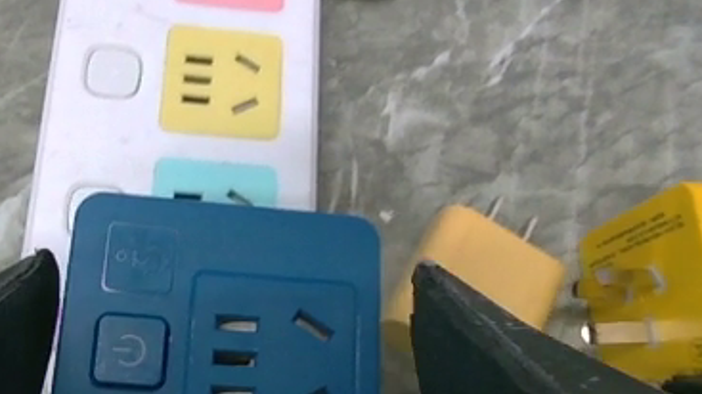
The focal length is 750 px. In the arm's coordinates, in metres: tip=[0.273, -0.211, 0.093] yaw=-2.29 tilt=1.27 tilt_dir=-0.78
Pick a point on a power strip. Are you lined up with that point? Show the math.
Power strip: pixel (182, 69)
Going straight down, the gripper lands at: (233, 277)
Error right in the picture ≈ -0.011 m
Error up in the picture ≈ 0.073 m
Picture right, in the arm's axes = (cos(yaw), sin(yaw)) = (cos(-2.29), sin(-2.29)) = (-0.659, -0.752)
Picture up, in the arm's axes = (-sin(yaw), cos(yaw)) = (0.752, -0.659)
Move = error right × picture right + error up × picture up = -0.011 × (-0.659, -0.752) + 0.073 × (0.752, -0.659) = (0.062, -0.040) m
Target = tip + move = (0.273, -0.211) + (0.062, -0.040) = (0.335, -0.251) m
Distance to move = √(0.062² + (-0.040)²) = 0.074 m
Lined up (within 0.02 m)? 0.074 ≥ 0.02, so no
